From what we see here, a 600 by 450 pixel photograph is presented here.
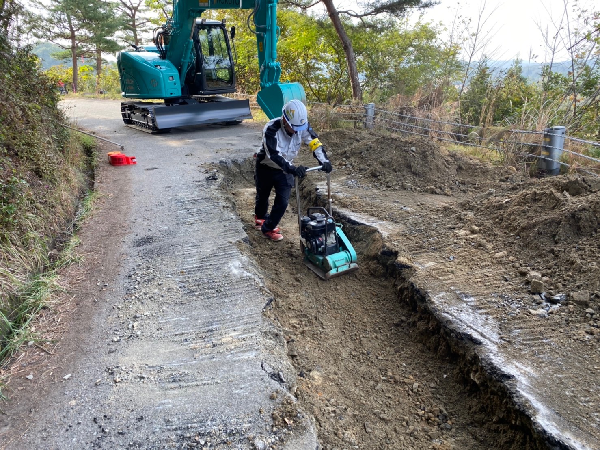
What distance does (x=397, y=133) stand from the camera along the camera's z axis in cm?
934

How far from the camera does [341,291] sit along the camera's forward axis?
14.8 feet

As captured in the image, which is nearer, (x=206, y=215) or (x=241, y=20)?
(x=206, y=215)

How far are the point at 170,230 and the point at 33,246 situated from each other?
148cm

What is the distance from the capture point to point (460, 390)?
10.4 ft

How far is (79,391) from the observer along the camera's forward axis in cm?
276

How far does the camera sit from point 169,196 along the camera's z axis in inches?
246

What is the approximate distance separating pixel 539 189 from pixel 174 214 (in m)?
4.70

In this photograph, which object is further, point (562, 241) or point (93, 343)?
point (562, 241)

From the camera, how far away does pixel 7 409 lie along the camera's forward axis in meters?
2.66

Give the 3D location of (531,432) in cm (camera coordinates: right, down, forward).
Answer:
(144, 129, 250)

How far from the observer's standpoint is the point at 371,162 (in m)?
7.29

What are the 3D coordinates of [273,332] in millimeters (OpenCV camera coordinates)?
(-221, 908, 3391)

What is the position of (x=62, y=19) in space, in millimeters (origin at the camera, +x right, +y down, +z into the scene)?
(-15573, -13445, 26266)

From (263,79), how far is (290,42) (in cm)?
592

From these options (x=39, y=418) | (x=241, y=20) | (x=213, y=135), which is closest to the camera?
(x=39, y=418)

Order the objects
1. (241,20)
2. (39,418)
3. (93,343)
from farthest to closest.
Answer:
(241,20), (93,343), (39,418)

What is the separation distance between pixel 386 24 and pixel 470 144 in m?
6.57

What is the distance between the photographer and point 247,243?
16.1ft

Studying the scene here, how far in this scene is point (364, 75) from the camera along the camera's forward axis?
50.5 ft

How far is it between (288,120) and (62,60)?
33.1 m

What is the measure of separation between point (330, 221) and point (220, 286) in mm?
1414

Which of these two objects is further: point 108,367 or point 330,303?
point 330,303
